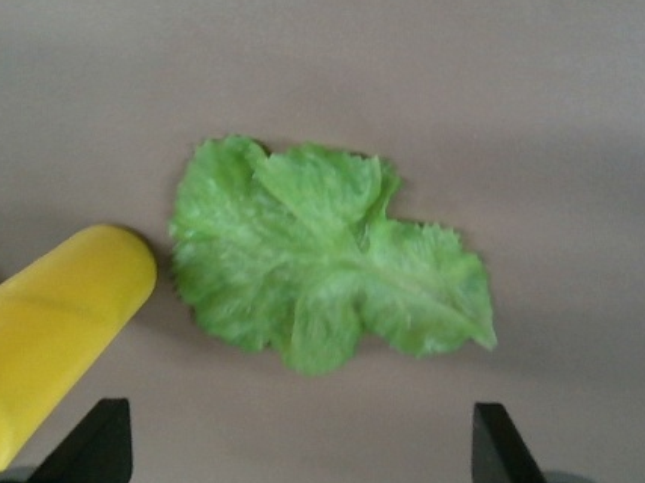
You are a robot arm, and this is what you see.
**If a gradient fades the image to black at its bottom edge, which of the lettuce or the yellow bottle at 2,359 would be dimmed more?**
The yellow bottle

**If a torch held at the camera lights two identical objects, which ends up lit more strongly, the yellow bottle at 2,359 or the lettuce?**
The yellow bottle

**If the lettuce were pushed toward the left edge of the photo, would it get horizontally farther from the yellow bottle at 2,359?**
No

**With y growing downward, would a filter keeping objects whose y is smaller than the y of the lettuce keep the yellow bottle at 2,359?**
No

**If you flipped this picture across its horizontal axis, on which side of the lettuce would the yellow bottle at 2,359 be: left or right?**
Left

